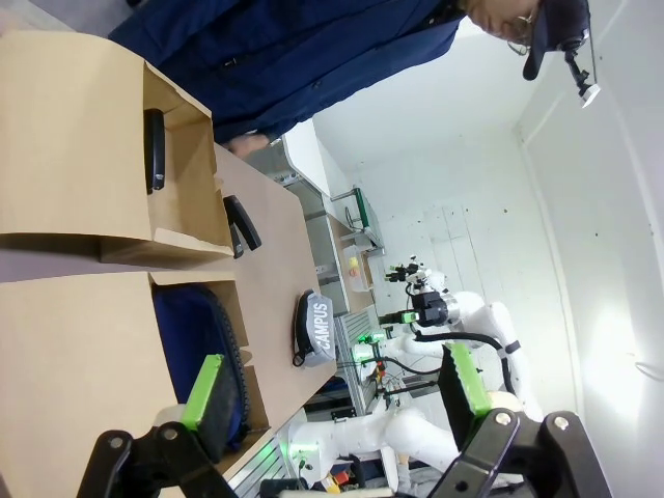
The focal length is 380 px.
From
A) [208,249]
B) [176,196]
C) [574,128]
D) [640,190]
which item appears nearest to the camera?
[208,249]

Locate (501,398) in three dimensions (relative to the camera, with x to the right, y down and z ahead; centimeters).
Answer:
(5.6, 4.8, 10.9)

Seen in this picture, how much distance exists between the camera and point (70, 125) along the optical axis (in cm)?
27.7

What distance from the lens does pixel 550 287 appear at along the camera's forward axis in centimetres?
323.9

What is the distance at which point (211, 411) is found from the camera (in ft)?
0.351

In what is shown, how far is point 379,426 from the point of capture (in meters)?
1.031

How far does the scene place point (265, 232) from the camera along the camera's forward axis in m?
0.888

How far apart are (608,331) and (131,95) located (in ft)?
10.959

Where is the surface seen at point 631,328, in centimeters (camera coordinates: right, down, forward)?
(222.2, 54.7, 212.2)

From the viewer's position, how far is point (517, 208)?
3456 mm

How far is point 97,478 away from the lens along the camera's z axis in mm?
71

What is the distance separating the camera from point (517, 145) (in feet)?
11.567

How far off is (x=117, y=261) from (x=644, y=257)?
9.299ft

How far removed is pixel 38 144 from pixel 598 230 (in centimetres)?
326.5

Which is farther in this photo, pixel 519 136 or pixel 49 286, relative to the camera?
pixel 519 136

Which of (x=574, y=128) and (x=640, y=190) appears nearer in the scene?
(x=640, y=190)

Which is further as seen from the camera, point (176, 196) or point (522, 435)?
point (176, 196)

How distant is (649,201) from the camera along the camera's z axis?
5.873 ft

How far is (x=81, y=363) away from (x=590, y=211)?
10.744ft

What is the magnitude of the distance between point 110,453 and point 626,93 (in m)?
2.845

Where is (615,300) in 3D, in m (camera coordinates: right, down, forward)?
(2.204, 0.355, 2.320)

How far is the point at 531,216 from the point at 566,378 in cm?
165.8

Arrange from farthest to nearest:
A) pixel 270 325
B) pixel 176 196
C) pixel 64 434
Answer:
pixel 270 325 > pixel 176 196 > pixel 64 434
